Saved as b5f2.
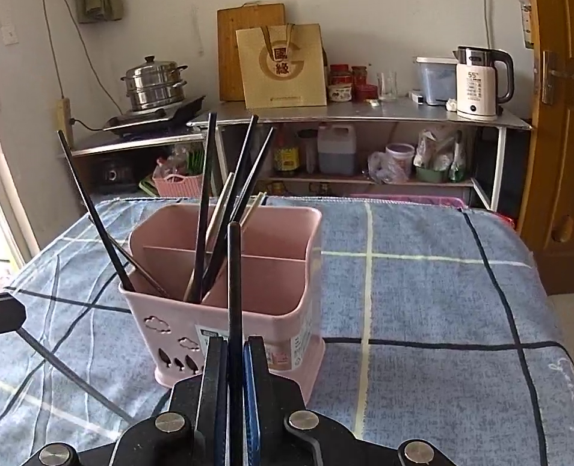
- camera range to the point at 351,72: 1.45 metres
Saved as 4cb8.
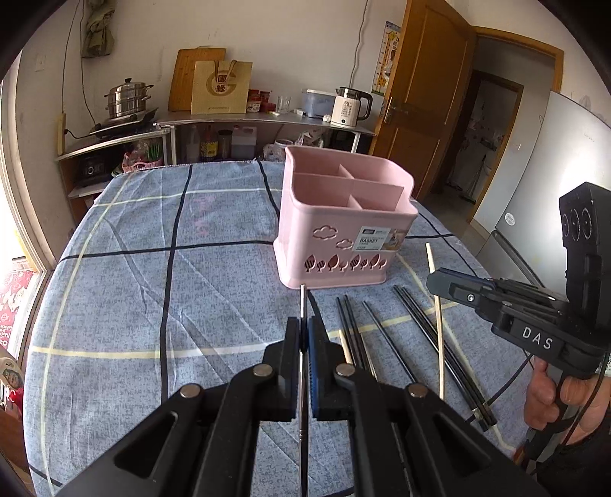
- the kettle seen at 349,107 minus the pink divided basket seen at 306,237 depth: 0.81 metres
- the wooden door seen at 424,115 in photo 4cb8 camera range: 1.20 metres
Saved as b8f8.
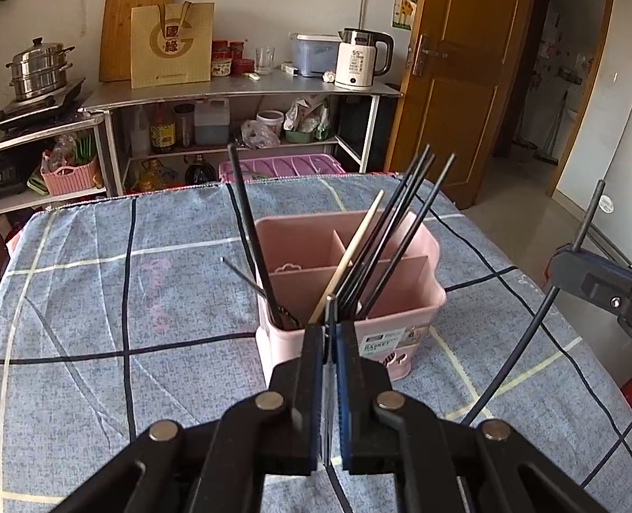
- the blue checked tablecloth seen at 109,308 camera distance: 0.34 metres
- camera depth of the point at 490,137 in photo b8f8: 1.71 metres
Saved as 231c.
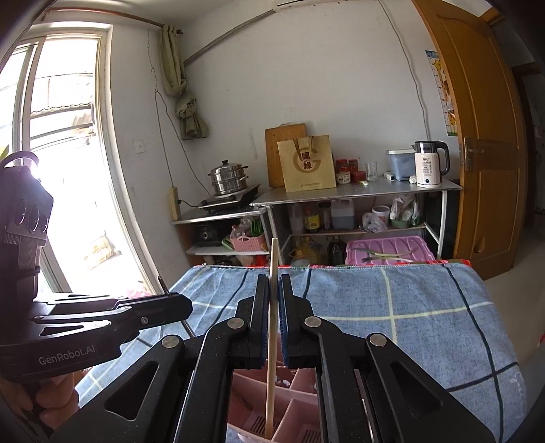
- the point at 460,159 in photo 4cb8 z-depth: 2.66 metres
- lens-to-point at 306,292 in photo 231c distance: 0.41 metres
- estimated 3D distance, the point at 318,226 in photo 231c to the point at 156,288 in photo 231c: 1.25 metres
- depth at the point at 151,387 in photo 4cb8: 0.16 metres
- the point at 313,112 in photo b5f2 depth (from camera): 1.25 metres
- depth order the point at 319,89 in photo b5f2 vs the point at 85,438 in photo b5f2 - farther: the point at 319,89 in photo b5f2
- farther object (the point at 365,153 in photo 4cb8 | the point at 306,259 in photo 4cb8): the point at 365,153 in photo 4cb8
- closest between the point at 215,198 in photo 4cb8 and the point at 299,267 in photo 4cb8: the point at 299,267 in photo 4cb8
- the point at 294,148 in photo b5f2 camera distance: 1.57 metres
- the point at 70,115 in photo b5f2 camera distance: 1.40 metres
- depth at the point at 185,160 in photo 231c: 1.51 metres
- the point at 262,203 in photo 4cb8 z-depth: 0.40 metres
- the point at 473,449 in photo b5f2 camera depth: 0.22 metres
